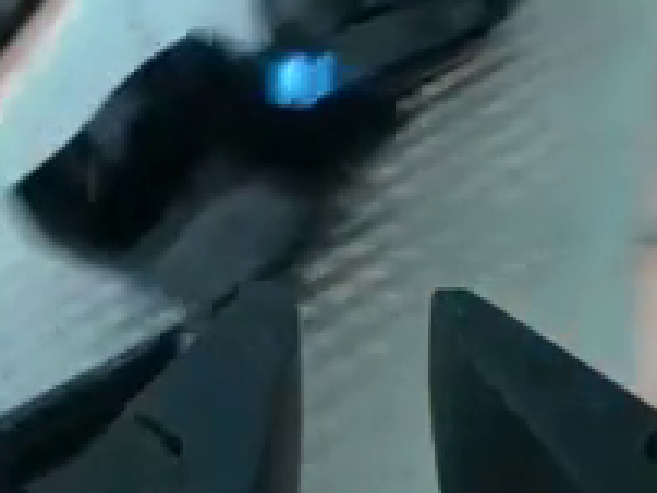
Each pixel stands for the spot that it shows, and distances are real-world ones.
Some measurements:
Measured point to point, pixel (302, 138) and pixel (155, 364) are 0.09 m apart.
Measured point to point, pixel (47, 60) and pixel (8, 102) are 0.04 m apart.
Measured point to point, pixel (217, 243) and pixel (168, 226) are 0.02 m apart.
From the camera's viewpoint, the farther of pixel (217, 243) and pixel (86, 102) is pixel (86, 102).
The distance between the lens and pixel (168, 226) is 0.32 m.
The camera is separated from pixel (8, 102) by 0.66 m.
